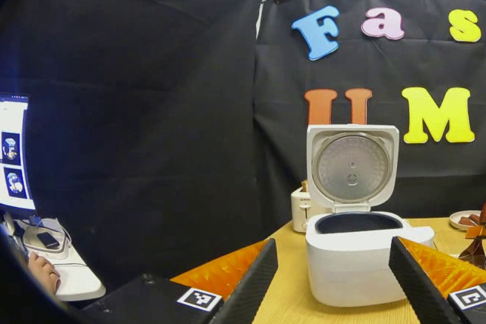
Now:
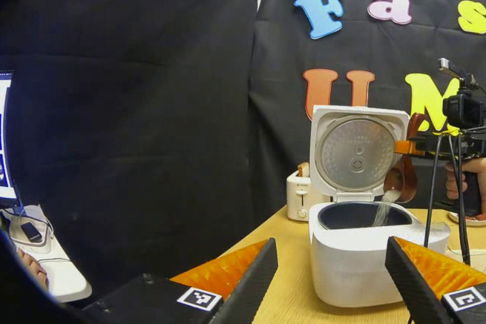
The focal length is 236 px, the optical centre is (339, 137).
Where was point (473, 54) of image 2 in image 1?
[467, 63]
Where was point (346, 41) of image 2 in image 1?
[343, 60]
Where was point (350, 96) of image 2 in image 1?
[350, 114]
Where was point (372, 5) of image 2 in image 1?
[366, 23]
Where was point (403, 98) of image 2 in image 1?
[401, 112]
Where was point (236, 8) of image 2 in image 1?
[236, 33]
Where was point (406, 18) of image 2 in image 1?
[399, 33]
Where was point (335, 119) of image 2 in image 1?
[328, 137]
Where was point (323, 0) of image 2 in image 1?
[319, 21]
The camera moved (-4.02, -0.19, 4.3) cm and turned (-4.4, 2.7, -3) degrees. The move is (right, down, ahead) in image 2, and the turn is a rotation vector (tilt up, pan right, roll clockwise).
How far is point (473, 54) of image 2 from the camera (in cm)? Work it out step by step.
Match in image 1: (467, 63)
Lens distortion: too large to triangulate
Depth ≈ 90.1 cm
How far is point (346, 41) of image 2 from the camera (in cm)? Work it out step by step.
Match in image 1: (343, 60)
Lens distortion: too large to triangulate
Depth ≈ 97.9 cm
